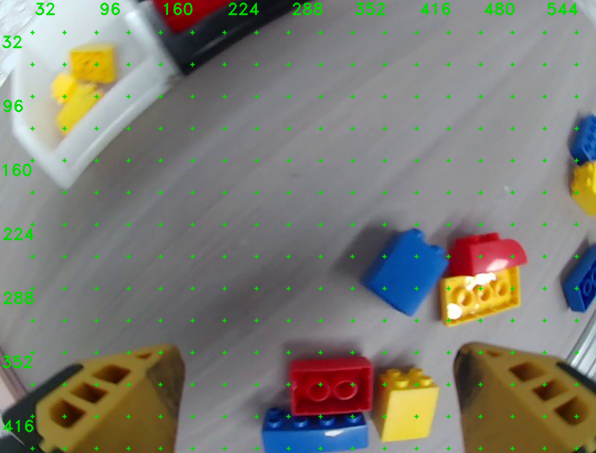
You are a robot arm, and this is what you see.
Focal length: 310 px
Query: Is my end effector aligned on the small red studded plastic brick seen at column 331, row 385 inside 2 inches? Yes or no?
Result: No.
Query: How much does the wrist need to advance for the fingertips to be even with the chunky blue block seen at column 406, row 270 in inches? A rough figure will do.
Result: 3 inches.
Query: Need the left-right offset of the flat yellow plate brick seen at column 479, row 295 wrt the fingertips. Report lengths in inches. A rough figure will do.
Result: Right 4 inches.
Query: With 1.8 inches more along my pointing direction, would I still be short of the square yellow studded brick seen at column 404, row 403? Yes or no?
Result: No.
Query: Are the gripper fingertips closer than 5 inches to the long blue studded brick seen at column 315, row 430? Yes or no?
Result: Yes.
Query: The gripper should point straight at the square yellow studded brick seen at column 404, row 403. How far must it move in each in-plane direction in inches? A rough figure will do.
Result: Right 2 inches; down 3 inches.
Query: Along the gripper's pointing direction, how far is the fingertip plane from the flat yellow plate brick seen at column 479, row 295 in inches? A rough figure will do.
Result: 3 inches.
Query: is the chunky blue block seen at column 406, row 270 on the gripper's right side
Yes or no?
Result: Yes.
